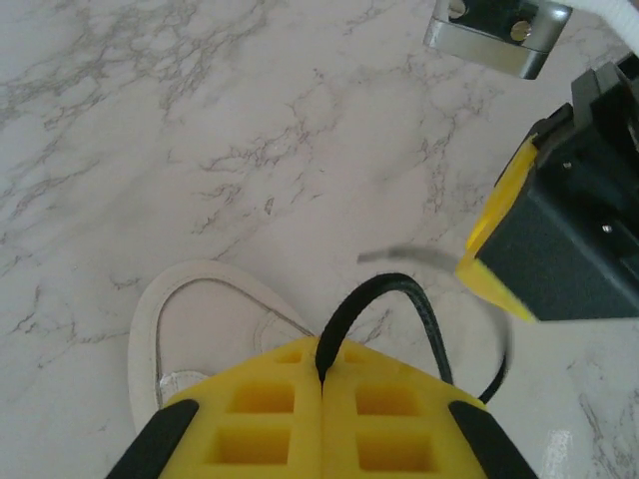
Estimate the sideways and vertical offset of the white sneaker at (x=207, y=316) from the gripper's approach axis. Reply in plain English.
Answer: The in-plane displacement from the gripper axis to the white sneaker at (x=207, y=316) amounts to 5 centimetres left and 4 centimetres down.
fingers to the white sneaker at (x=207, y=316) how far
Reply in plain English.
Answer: The gap from the gripper tips to the white sneaker at (x=207, y=316) is around 10 centimetres.
